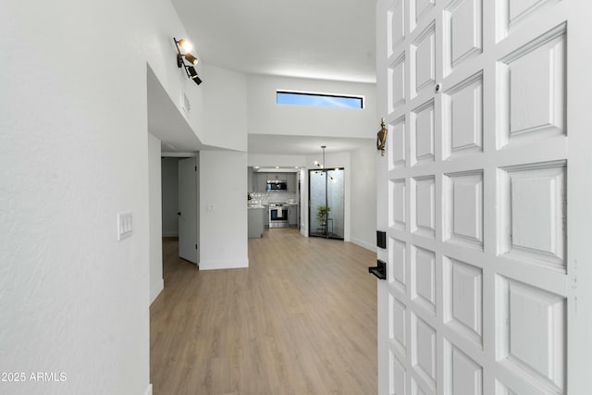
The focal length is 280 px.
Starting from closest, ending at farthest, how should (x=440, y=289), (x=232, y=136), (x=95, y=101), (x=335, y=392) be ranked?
(x=440, y=289), (x=95, y=101), (x=335, y=392), (x=232, y=136)

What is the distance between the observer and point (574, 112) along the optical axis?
0.52m

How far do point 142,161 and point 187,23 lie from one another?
2.34m

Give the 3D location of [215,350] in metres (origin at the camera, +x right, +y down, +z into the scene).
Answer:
(-0.70, 1.34, 2.48)

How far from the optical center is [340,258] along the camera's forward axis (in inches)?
235

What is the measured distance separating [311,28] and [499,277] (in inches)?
137

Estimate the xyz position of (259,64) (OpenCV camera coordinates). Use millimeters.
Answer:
(-575, -2095, 4430)

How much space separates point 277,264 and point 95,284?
457 cm

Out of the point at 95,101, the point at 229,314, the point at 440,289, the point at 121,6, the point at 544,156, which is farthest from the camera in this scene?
the point at 229,314

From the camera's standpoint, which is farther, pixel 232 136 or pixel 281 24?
pixel 232 136

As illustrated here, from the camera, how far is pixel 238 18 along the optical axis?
3.17 metres

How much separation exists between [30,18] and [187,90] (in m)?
2.71

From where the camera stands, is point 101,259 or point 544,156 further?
point 101,259

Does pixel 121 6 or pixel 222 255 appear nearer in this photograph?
pixel 121 6

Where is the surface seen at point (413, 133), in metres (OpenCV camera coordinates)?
(0.45, -0.24, 1.08)

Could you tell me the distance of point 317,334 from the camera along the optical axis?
9.00 ft

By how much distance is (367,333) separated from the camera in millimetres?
2748

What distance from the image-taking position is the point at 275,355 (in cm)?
239

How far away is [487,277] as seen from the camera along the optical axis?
2.38ft

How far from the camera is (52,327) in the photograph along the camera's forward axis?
79 cm

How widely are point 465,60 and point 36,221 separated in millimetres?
1245

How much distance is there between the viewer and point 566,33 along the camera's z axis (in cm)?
54

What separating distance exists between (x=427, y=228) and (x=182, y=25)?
11.3ft
